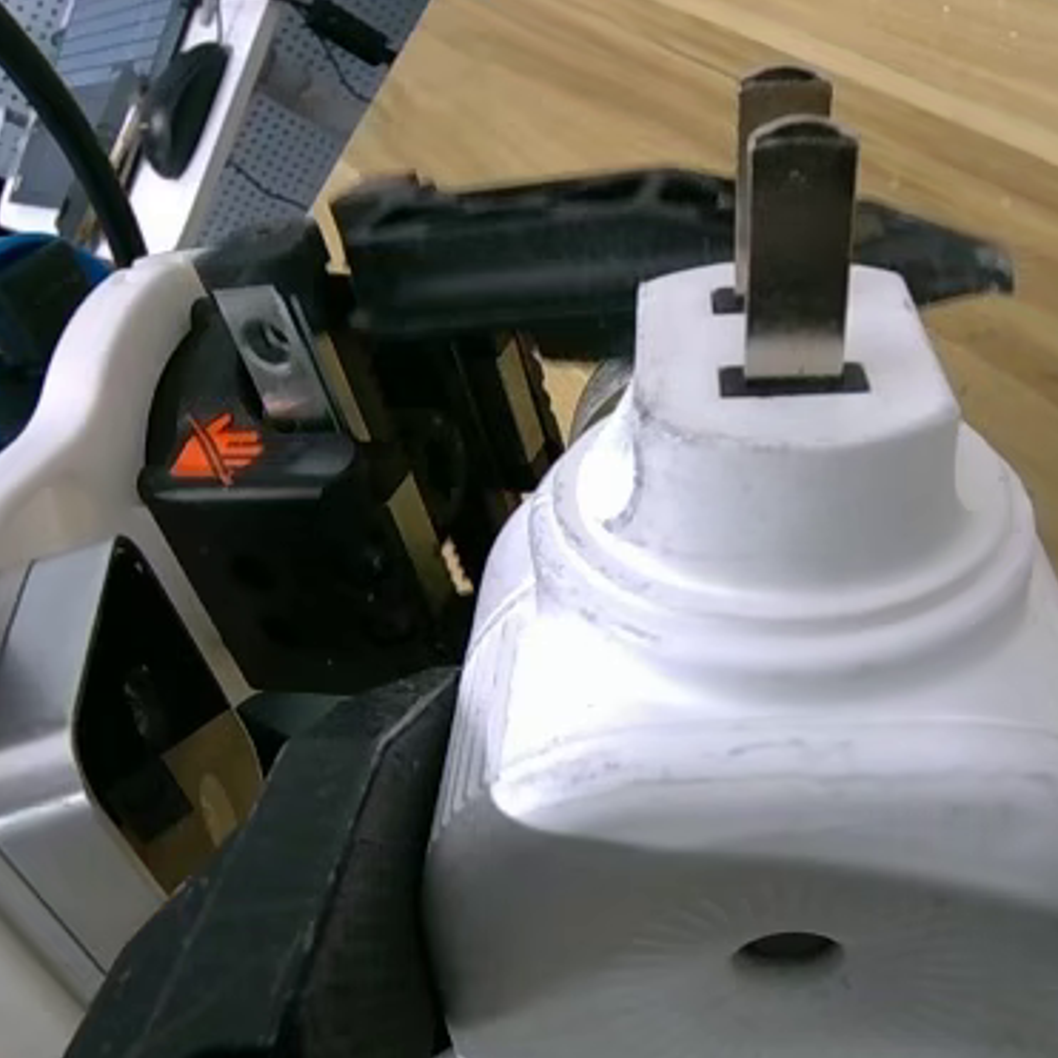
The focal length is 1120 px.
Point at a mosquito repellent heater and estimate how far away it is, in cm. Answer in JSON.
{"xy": [794, 834], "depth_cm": 7.1}
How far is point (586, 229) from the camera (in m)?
0.123
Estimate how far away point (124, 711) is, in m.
0.102
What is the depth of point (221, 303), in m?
0.121
